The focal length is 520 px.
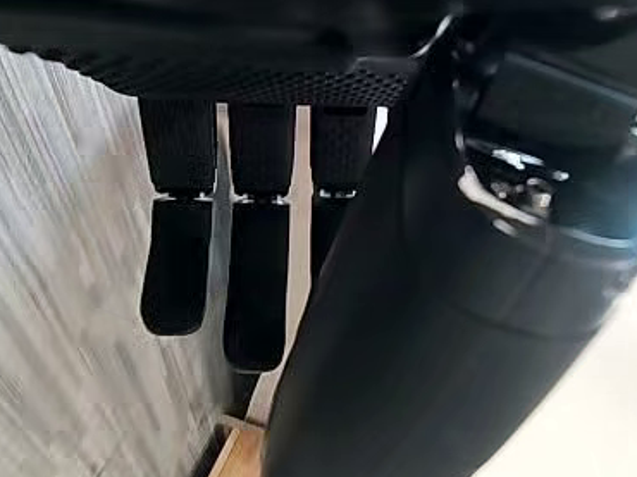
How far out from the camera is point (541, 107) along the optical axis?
0.199ft

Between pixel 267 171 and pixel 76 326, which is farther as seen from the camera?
pixel 76 326

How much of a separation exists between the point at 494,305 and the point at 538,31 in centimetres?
3.2

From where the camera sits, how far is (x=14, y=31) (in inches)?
2.38

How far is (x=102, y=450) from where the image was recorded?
1.488m

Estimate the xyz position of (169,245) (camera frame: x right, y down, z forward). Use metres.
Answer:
(-0.043, 0.002, 0.149)

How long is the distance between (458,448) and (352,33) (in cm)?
5.9

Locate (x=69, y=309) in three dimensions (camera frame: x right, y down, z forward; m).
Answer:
(-0.555, 0.156, 1.181)

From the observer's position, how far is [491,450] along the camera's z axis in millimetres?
79

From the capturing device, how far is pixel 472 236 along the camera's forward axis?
0.060 metres

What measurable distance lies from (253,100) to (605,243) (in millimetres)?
71

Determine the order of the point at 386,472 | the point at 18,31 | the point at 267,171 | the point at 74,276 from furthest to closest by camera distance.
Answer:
the point at 74,276
the point at 267,171
the point at 386,472
the point at 18,31

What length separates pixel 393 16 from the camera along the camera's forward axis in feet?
0.181

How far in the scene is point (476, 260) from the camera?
0.200ft

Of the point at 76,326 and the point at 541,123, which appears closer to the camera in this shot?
the point at 541,123

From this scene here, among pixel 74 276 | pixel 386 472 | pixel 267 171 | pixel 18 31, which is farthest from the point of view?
pixel 74 276

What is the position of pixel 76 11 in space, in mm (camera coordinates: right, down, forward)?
(-27, -25, 57)

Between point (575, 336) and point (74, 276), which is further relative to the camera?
point (74, 276)

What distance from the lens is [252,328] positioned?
145 millimetres

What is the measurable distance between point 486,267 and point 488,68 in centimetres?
2.3

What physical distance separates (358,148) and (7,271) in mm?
1014

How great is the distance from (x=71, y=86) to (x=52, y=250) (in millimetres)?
332

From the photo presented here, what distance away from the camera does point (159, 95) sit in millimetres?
103
